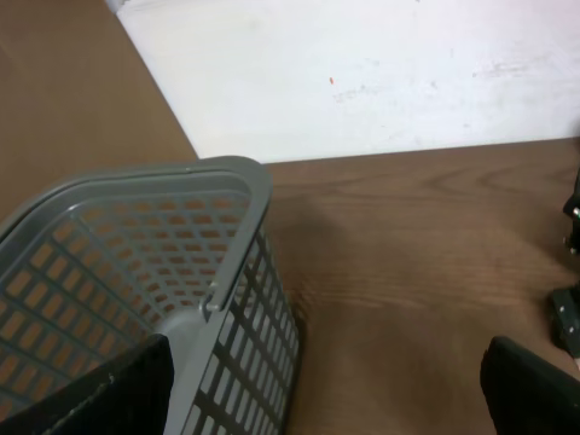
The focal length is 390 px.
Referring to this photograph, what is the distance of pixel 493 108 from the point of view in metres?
0.658

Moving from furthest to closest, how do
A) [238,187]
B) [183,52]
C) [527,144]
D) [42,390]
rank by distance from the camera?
[183,52] → [527,144] → [42,390] → [238,187]

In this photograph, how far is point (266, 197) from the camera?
341 mm

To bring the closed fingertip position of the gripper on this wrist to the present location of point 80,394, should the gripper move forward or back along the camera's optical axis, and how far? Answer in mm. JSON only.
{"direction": "back", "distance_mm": 27}

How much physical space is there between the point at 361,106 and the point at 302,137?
0.470 feet

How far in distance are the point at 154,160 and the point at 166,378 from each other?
737mm

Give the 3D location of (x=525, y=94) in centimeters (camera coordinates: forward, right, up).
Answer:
(62.6, 39.6, 20.7)

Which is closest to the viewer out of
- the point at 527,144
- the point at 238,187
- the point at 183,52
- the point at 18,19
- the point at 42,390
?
the point at 238,187

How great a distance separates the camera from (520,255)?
52.9 centimetres

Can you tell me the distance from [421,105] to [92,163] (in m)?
0.564

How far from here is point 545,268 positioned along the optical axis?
0.502 m

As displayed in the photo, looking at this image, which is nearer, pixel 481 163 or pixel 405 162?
pixel 481 163

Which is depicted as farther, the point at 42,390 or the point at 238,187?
the point at 42,390

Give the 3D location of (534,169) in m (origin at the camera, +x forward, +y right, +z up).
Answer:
(0.628, 0.414, 0.081)

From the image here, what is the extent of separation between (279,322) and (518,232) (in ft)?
1.262

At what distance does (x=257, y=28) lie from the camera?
670 millimetres

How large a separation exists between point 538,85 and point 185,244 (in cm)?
60.3

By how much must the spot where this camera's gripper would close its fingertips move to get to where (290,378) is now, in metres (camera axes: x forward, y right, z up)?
(0.375, -0.006, -0.159)

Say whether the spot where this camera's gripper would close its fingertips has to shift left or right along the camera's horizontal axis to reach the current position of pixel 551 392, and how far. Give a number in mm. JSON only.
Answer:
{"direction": "right", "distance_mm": 38}

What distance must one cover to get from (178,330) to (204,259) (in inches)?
5.76

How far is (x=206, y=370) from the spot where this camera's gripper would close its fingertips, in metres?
0.184

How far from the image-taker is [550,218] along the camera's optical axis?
1.822 ft

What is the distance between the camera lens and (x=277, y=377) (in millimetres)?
423

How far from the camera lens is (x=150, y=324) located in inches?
22.84

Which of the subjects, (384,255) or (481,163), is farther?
(481,163)

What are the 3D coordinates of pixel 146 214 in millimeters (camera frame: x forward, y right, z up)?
(467, -163, 3)

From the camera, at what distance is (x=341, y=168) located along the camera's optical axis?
0.790 metres
